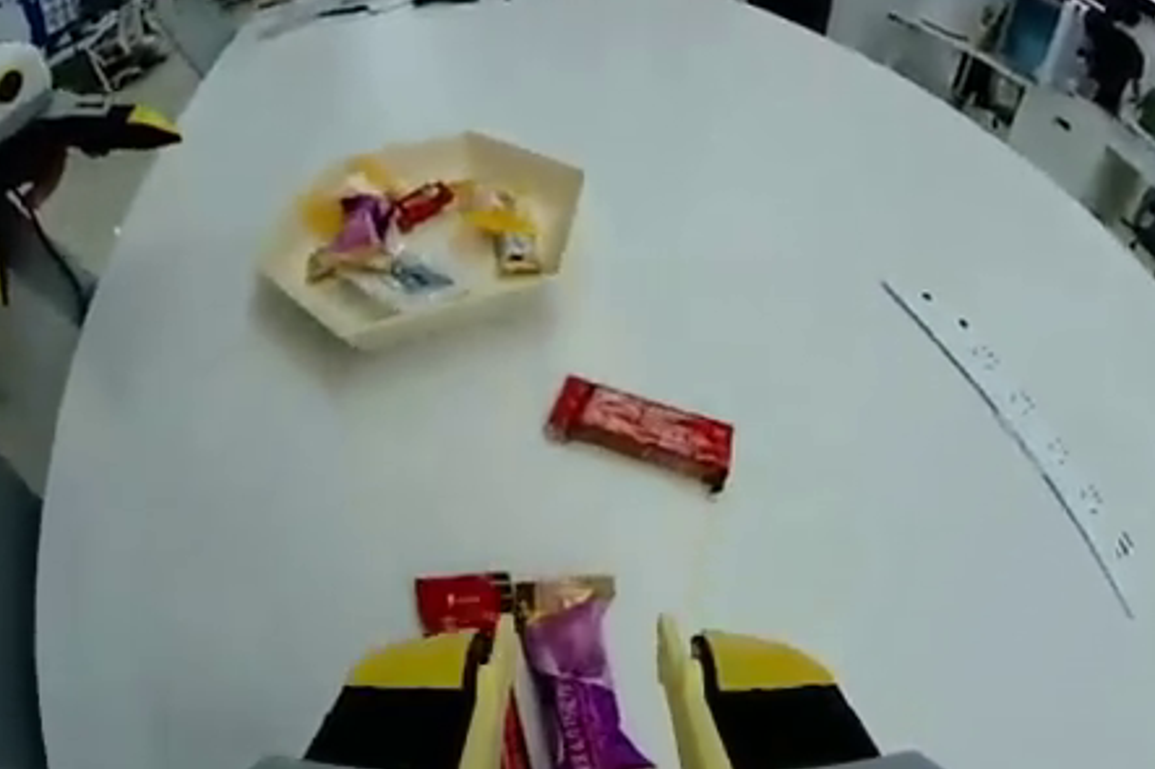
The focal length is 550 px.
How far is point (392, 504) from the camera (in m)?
0.228
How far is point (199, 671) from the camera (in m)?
0.167
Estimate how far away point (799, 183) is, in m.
0.434
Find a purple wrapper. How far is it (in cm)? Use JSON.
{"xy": [590, 749], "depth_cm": 15.8}
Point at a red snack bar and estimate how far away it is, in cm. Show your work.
Pixel: (600, 415)
Edge pixels: (556, 403), (729, 460)
Apparent span = √((729 - 556)² + (460 - 403)²) = 182 px
Real span ≈ 8.4 cm
Depth = focal length · real span / apparent span = 550 · 8.4 / 182 = 25.4 cm
